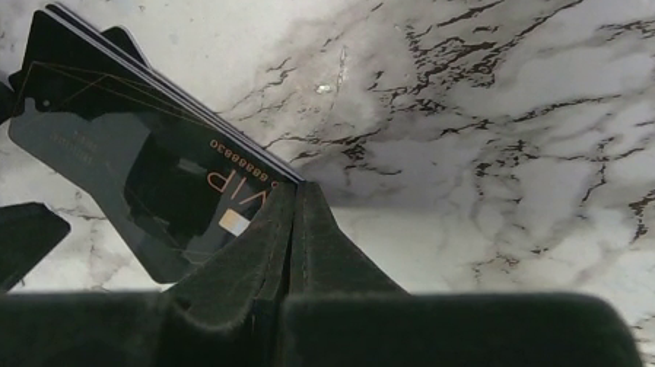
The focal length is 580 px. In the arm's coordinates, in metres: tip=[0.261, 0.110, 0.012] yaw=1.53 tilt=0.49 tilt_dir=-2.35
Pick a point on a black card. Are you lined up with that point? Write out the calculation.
Black card: at (178, 185)
Spot straight below the gripper: (304, 188)
Gap right in the image ≈ -0.039 m
Gap up in the image ≈ -0.009 m
Image right, in the arm's axes = (cos(yaw), sin(yaw)) = (cos(1.53), sin(1.53)) = (0.041, 0.999)
Image up, in the arm's axes = (-sin(yaw), cos(yaw)) = (-0.999, 0.041)
Move = gap right · image right + gap up · image up = -0.039 · (0.041, 0.999) + (-0.009) · (-0.999, 0.041) = (0.007, -0.039) m
Target = tip + move = (0.261, 0.110) + (0.007, -0.039) = (0.268, 0.071) m
Length of the move = √(0.007² + (-0.039)²) = 0.040 m
Lined up (within 0.02 m)? 0.040 ≥ 0.02, so no
